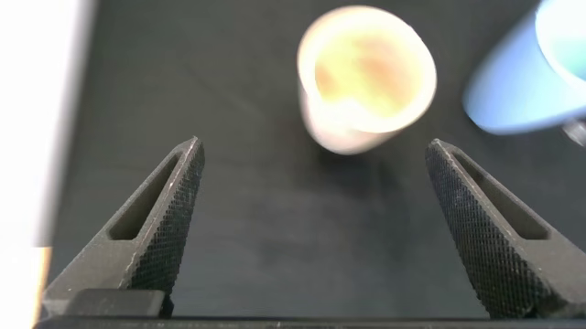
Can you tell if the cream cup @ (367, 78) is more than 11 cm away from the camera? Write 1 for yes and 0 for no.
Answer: 1
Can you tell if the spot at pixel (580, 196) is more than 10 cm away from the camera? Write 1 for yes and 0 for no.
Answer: 1
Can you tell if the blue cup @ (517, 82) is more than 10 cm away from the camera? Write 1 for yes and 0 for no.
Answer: 1
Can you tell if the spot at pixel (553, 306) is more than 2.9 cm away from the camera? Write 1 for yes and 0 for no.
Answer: 1
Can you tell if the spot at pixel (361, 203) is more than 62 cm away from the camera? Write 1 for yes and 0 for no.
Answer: 0
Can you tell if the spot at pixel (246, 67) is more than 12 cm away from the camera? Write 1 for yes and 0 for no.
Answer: 1
